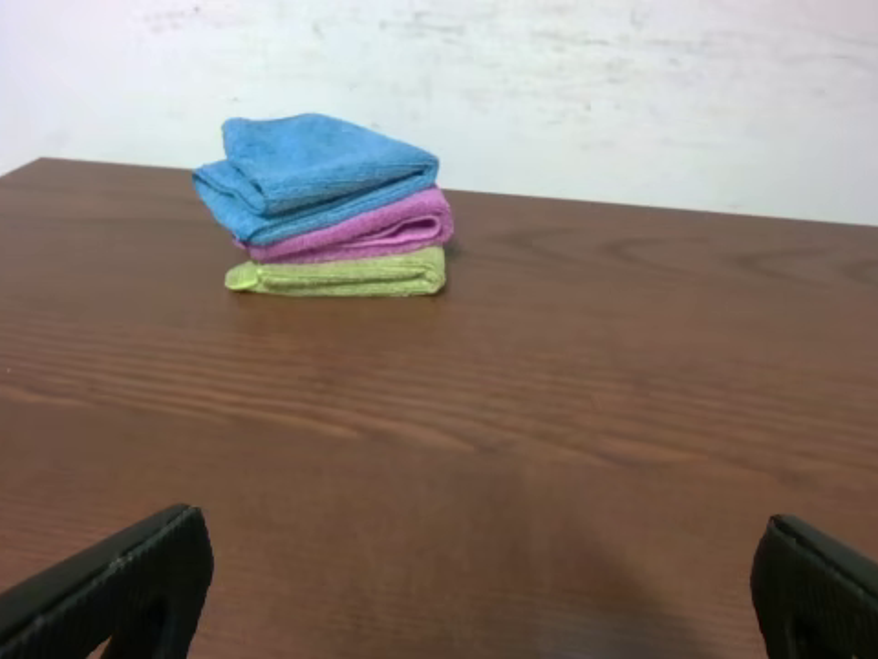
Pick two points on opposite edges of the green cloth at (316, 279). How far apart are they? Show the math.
Actual span: about 15.4 cm
Opposite edges: (227, 287), (443, 269)
Span in the image = sqrt((443 - 227)^2 + (287 - 269)^2) = 217 px
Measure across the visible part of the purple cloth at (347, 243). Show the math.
Actual span: about 12.6 cm
Opposite edges: (285, 263), (451, 211)
Span in the image = sqrt((451 - 285)^2 + (263 - 211)^2) = 174 px
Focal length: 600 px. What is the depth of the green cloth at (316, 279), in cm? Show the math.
Depth = focal length * actual span / span in the image = 600 * 15.4 / 217 = 42.6 cm
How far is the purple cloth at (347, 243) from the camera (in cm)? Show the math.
Depth = focal length * actual span / span in the image = 600 * 12.6 / 174 = 43.4 cm
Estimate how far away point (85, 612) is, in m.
0.067
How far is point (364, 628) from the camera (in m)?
0.237
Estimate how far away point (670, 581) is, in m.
0.260
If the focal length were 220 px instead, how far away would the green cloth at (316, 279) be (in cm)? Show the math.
Depth = focal length * actual span / span in the image = 220 * 15.4 / 217 = 15.6 cm
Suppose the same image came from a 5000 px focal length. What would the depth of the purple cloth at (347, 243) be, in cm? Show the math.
Depth = focal length * actual span / span in the image = 5000 * 12.6 / 174 = 362.1 cm
